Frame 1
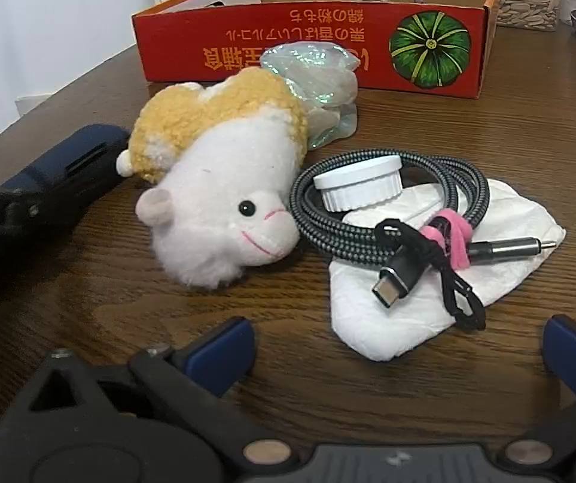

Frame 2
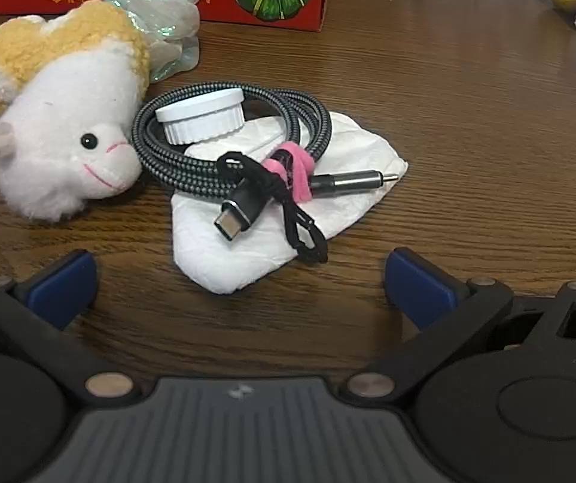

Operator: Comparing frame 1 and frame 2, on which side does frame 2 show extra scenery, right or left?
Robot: right
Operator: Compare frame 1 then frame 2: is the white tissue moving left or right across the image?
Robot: left
